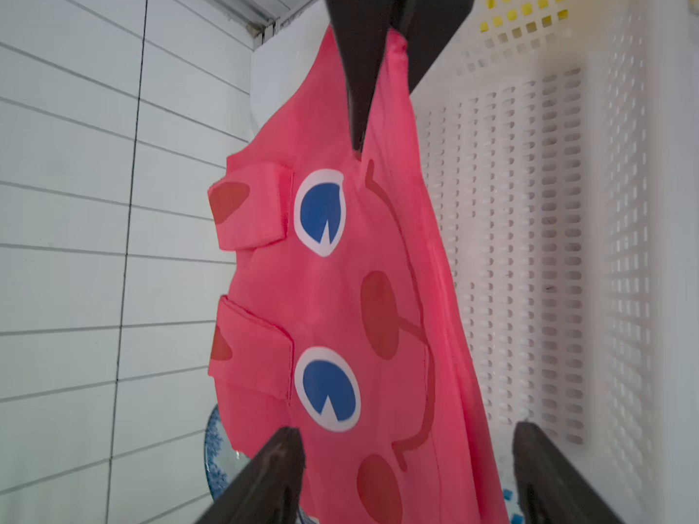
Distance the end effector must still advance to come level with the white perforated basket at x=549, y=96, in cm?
20.8 cm
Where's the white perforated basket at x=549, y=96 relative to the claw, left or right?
Right
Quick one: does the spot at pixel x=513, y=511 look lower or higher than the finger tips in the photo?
Lower
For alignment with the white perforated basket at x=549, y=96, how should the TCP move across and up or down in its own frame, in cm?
Right: 11.8 cm, up: 7.3 cm
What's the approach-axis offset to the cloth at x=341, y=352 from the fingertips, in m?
0.064 m
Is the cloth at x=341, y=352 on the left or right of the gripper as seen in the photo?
Left
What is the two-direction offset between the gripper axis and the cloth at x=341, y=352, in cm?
Left: 2.6 cm, down: 3.0 cm
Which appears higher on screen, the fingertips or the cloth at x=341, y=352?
The cloth at x=341, y=352
